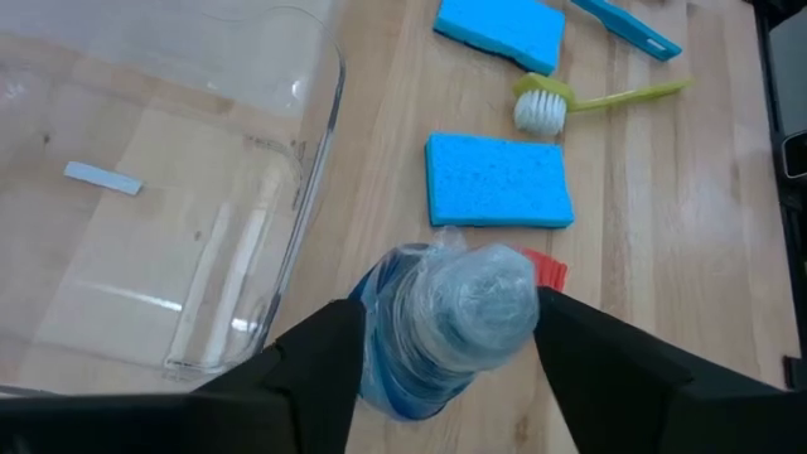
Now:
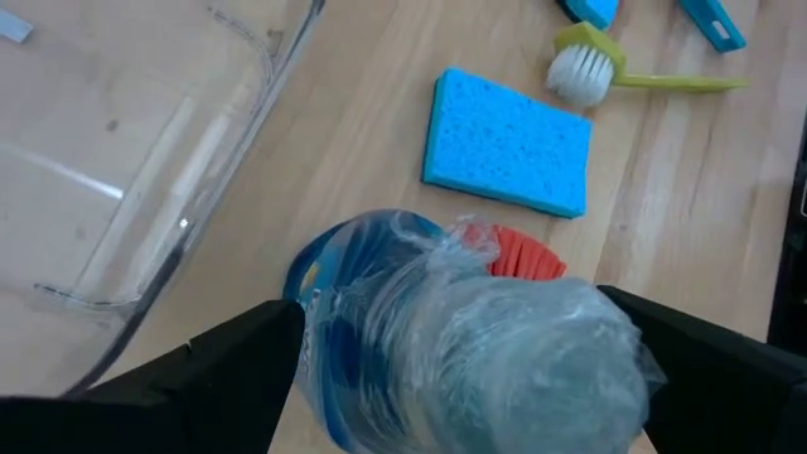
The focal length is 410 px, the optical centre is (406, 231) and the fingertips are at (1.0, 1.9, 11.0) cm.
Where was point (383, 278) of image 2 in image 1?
[399, 280]
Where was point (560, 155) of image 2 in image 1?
[540, 178]
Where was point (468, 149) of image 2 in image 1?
[462, 192]
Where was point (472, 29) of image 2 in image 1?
[445, 100]
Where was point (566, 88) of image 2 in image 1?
[532, 126]
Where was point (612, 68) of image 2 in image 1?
[563, 101]
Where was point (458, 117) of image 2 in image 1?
[448, 170]
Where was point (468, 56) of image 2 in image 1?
[446, 121]
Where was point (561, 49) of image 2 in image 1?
[518, 98]
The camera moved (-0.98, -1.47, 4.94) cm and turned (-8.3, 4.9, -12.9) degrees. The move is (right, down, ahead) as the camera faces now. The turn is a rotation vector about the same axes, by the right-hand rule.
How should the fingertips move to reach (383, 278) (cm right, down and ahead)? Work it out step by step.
Match in image 1: (399, 280)
Lens distortion: small
Without the rotation = (399, 280) rotated by (8.3, -4.9, 12.9) degrees = (360, 214)
Shift in y = 214 - 278 = -64 px
Pixels from centre = 214 - 231 = -17 px
Depth = (focal length × move down - pixels from centre × move ahead) / shift = (410 × (-1.47) - (-17) × 4.94) / (-64) = (-602.7 - (-83.98)) / (-64) = -518.72 / (-64) = 8.1 cm
Right of the camera = (x - centre x) × depth / focal length = (383 - 406) × 8.1 / 410 = -0.5 cm
Down from the camera = (y - centre y) × depth / focal length = (278 - 231) × 8.1 / 410 = 0.9 cm
From the fingertips = (right, down, depth) - fingertips = (-0.5, 0.9, 8.1) - (1.0, 1.9, 11.0) = (-1.5, -1.0, -2.9) cm
Between the fingers? no
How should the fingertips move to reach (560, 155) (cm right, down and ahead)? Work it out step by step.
Match in image 1: (540, 178)
Lens distortion: small
Without the rotation = (540, 178) rotated by (8.3, -4.9, 12.9) degrees = (520, 146)
Shift in x = 520 - 560 = -40 px
Pixels from centre = 520 - 406 = 114 px
Depth = (focal length × move right - pixels from centre × move ahead) / shift = (410 × (-0.98) - 114 × 4.94) / (-40) = (-401.8 - 563.16) / (-40) = -964.96 / (-40) = 24.1 cm
Right of the camera = (x - centre x) × depth / focal length = (560 - 406) × 24.1 / 410 = 9.1 cm
Down from the camera = (y - centre y) × depth / focal length = (155 - 231) × 24.1 / 410 = -4.5 cm
From the fingertips = (right, down, depth) - fingertips = (9.1, -4.5, 24.1) - (1.0, 1.9, 11.0) = (8.1, -6.4, 13.1) cm
Between the fingers? no
